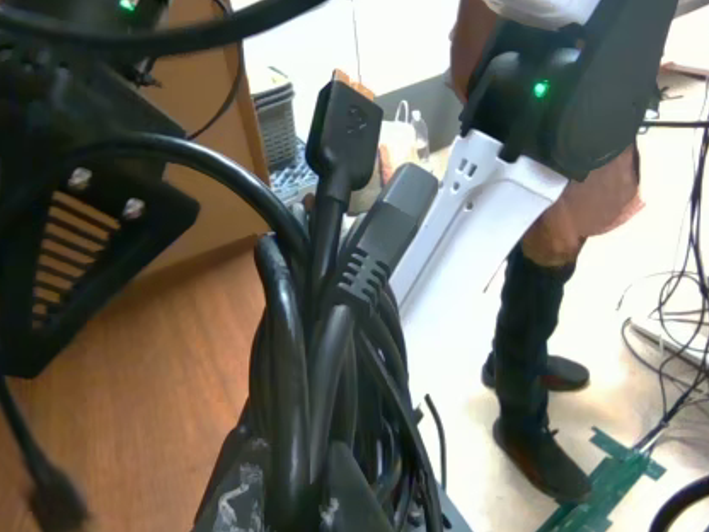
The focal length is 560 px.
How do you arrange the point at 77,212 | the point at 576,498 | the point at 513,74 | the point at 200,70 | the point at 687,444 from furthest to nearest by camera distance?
the point at 687,444, the point at 576,498, the point at 200,70, the point at 513,74, the point at 77,212

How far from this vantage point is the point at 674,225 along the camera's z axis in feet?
6.91

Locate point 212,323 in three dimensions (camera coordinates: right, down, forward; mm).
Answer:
(-204, 81, 775)

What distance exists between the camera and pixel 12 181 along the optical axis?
145 mm

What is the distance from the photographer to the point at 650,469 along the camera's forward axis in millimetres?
1392

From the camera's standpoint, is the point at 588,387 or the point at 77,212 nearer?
the point at 77,212

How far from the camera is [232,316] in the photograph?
2.556 ft

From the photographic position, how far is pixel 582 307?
73.46 inches

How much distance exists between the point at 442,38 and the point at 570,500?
2.01m

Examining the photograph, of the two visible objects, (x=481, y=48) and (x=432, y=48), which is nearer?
(x=481, y=48)

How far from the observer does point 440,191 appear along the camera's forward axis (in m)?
0.37

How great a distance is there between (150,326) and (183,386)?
15.1 cm

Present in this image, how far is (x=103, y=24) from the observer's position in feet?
0.64

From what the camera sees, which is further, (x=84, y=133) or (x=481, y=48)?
(x=481, y=48)

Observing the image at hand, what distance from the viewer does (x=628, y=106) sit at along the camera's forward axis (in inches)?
13.21

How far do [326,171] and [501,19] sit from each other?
0.941ft

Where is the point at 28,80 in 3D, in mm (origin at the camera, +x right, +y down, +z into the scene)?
(-90, -51, 145)

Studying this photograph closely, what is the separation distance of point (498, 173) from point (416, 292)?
96mm

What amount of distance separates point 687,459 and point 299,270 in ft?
5.25

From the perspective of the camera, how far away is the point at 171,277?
88.9 cm

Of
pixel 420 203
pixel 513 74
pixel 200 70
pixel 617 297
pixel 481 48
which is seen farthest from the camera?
pixel 617 297

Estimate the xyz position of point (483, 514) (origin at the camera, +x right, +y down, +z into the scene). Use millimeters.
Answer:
(307, 598, 1352)

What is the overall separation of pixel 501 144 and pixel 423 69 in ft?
7.95
